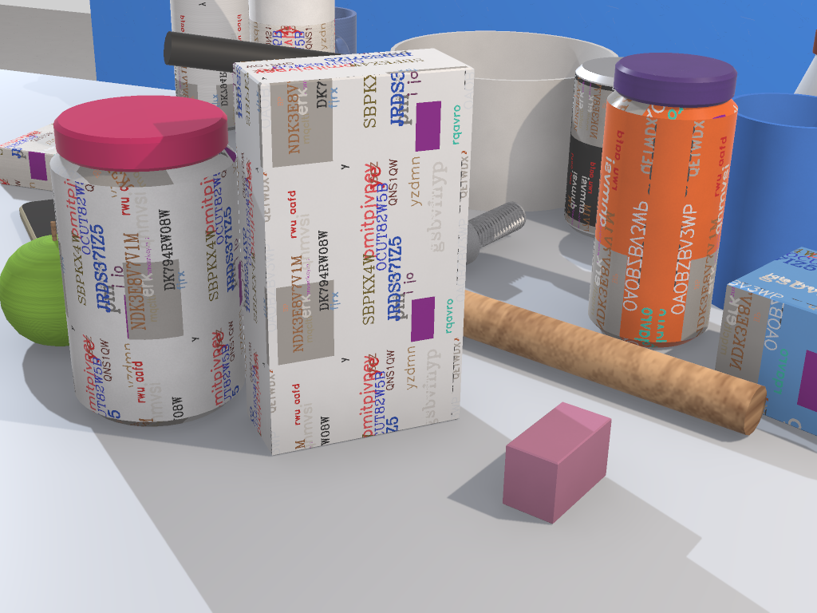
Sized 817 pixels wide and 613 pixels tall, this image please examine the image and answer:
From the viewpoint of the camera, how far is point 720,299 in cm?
69.6

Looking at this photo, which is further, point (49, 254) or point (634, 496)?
point (49, 254)

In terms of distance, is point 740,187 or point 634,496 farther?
point 740,187

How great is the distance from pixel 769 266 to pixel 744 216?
78 millimetres

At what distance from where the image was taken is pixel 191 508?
49.9cm

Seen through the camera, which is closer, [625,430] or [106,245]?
[106,245]

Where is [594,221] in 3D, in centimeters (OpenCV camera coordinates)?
(12.4, -5.7, 79.0)

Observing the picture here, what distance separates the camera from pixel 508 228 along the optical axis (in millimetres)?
774

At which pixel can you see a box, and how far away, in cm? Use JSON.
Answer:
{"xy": [353, 242], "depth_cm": 51.1}

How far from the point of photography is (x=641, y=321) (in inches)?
25.08

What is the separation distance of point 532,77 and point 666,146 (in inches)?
15.06

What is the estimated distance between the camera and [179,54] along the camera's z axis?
30.58 inches

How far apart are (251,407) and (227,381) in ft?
0.061

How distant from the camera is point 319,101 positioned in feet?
1.574

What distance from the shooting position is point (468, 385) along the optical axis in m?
0.604

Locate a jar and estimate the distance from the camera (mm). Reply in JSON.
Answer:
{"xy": [661, 197], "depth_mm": 607}

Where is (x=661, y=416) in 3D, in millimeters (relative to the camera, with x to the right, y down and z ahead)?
(124, 54, 579)

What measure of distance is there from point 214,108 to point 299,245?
9.2 cm

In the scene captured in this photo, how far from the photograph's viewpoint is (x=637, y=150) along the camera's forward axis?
604 mm
